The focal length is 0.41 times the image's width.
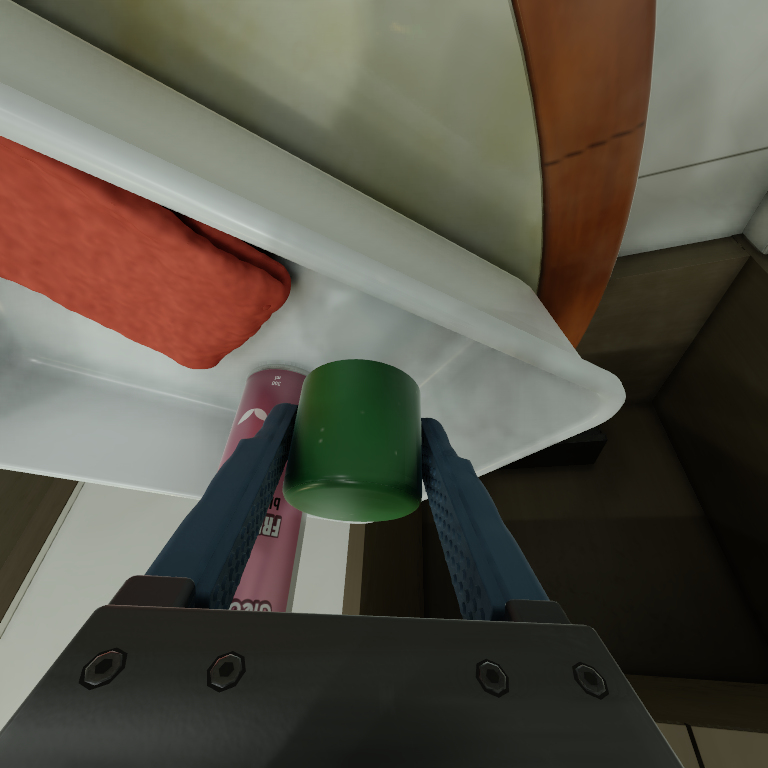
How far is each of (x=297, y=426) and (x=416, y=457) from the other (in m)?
0.05

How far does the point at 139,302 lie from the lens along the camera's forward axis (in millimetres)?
164

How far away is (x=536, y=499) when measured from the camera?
1044 mm

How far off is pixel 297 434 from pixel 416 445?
0.154ft

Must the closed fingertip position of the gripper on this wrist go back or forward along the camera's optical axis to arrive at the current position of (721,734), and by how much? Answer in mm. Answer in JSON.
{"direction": "forward", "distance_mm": 182}

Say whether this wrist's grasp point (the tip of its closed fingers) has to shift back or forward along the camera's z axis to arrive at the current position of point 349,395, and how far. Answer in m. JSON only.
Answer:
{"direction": "back", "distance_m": 0.035}

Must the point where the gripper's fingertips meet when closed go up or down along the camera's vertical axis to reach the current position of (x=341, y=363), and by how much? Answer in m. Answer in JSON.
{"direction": "up", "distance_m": 0.029}

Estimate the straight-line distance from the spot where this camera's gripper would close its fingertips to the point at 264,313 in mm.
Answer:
70

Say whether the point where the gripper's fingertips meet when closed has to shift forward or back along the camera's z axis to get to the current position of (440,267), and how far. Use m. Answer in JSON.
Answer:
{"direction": "back", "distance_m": 0.048}

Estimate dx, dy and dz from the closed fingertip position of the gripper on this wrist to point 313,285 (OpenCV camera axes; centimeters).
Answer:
(-2.2, -6.9, 0.4)

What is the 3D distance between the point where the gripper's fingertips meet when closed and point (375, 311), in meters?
0.06

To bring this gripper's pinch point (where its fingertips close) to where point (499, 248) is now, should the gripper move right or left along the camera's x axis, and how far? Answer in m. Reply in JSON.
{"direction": "right", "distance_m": 0.064}

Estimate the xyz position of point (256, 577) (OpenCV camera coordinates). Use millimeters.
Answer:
(-59, 89, 158)

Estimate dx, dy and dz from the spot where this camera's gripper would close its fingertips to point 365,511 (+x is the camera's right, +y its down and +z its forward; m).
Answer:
(0.005, 0.031, -0.028)

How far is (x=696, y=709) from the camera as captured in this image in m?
0.45

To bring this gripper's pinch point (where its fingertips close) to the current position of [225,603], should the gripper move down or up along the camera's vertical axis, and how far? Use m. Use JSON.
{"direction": "down", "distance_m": 0.028}

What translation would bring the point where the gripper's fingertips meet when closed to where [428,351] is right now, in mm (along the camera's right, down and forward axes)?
(40, -40, 42)

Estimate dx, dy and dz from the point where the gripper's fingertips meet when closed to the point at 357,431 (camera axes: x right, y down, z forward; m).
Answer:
(0.003, -0.004, -0.044)

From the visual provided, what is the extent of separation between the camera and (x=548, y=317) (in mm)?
141

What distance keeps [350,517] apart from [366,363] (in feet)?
0.22
